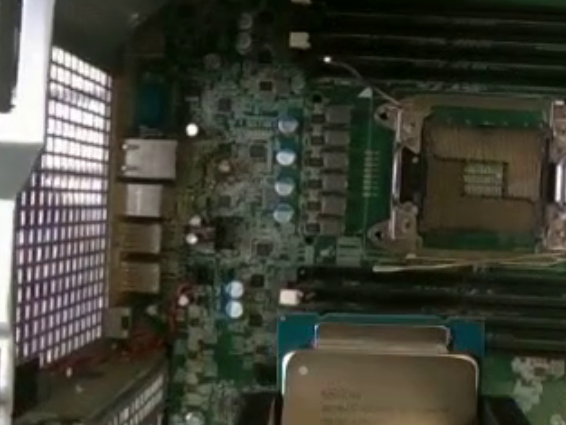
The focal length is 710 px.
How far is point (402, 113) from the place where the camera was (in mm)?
329

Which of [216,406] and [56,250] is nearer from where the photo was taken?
[56,250]

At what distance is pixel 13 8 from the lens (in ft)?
0.687

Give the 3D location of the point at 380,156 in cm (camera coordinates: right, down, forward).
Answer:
(4.6, -2.6, 33.4)

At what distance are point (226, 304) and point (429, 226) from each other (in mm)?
103

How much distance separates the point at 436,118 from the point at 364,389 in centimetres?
21.7

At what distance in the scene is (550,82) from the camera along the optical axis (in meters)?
0.324

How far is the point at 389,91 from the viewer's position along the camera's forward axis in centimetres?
33.4

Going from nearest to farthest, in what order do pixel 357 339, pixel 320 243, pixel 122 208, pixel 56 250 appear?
pixel 357 339 → pixel 56 250 → pixel 122 208 → pixel 320 243

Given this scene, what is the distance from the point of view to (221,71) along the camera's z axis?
342 mm

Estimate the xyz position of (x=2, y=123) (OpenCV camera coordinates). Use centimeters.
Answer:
(-8.1, -2.6, 20.9)

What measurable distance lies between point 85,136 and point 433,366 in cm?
18.7

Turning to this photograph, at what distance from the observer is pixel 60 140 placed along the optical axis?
0.824ft

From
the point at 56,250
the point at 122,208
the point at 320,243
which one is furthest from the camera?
the point at 320,243

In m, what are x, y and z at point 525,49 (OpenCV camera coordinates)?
(0.113, -0.076, 0.326)

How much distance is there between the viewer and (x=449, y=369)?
0.445ft

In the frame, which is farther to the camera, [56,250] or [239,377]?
[239,377]

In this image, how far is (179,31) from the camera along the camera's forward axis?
34.5 cm

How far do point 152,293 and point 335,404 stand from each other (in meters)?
0.211

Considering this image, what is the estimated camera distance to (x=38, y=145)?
0.682 ft

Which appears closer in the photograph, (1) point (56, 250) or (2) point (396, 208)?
(1) point (56, 250)

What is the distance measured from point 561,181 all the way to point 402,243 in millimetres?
78

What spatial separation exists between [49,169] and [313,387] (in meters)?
0.140
